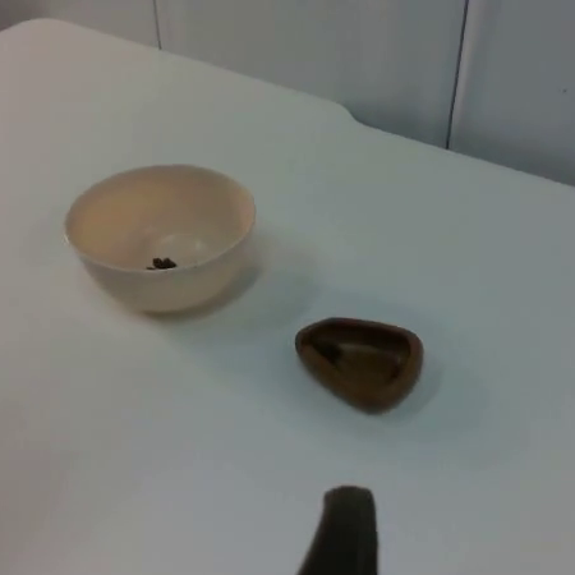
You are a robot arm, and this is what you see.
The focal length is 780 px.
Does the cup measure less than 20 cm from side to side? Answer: yep
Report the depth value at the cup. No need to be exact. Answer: 57 cm
